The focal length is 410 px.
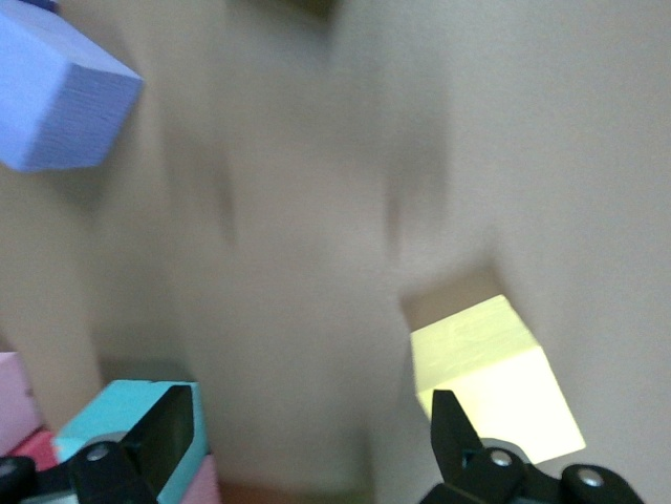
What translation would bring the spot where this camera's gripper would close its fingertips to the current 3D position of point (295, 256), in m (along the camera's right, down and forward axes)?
(-0.016, -0.062, 0.083)

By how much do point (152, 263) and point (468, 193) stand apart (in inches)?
7.77

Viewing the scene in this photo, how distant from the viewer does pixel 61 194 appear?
25.1cm

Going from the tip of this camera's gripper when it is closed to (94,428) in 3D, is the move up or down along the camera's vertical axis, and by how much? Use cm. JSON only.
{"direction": "down", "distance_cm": 3.9}

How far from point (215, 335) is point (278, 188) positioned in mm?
107

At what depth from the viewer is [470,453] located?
0.367 feet

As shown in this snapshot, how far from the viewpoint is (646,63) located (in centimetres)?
20.1

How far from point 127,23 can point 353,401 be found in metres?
0.262

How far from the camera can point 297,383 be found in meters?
0.271

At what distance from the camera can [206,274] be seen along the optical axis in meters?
0.256

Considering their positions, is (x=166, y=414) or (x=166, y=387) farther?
(x=166, y=387)

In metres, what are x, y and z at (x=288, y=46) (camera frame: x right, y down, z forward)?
(-0.027, -0.112, 0.216)

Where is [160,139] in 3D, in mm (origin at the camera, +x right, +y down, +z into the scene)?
(-104, -68, 236)

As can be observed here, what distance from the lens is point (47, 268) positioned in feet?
0.875

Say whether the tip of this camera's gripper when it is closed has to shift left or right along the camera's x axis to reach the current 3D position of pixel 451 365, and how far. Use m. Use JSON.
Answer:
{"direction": "right", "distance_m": 0.064}

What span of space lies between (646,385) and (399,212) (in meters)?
0.186

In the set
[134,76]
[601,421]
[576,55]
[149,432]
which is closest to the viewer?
[149,432]

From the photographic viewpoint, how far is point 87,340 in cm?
27.9

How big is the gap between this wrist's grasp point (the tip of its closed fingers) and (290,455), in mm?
149

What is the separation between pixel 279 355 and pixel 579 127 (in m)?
0.219

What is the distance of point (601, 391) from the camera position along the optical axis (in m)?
0.251

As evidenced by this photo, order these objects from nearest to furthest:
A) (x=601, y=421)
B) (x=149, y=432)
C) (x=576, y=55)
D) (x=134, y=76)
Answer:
1. (x=149, y=432)
2. (x=576, y=55)
3. (x=134, y=76)
4. (x=601, y=421)

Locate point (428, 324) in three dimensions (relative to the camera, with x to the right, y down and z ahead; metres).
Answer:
(0.055, 0.042, 0.250)

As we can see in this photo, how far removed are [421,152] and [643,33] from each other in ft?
0.387

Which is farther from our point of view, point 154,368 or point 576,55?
point 154,368

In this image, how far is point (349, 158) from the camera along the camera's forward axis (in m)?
0.228

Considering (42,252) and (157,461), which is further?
(42,252)
